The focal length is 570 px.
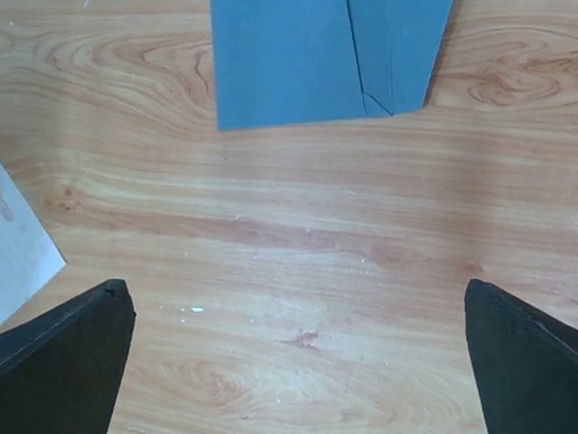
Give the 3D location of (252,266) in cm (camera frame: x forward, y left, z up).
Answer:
(35.8, 2.3, -3.1)

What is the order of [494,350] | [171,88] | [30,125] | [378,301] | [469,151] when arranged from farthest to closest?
[30,125], [171,88], [378,301], [469,151], [494,350]

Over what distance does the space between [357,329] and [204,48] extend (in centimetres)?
20.0

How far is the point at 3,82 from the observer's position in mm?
410

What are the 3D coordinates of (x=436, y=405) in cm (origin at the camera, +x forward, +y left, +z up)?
(32.7, -8.7, -11.1)

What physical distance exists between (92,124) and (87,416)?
0.998 feet

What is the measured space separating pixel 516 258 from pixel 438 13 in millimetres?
141

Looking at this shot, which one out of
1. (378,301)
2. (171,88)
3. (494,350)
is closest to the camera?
(494,350)

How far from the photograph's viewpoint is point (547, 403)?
0.321 feet

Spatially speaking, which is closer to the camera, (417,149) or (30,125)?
(417,149)

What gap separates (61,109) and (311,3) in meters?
0.19

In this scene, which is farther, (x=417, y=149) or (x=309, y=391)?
(x=309, y=391)

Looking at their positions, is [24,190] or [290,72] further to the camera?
[24,190]

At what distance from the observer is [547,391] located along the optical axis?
0.321 ft

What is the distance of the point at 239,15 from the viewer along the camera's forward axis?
34.9cm

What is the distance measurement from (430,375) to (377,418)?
4.3cm

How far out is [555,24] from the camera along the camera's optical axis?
29.5 centimetres

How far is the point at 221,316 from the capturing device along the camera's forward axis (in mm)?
367

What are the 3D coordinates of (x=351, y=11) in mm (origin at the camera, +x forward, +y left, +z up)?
(327, -36, 119)

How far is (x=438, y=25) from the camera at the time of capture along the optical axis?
309 millimetres

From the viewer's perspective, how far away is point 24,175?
0.41 m

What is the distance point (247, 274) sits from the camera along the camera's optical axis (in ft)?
1.18

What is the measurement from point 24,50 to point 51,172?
3.50 inches
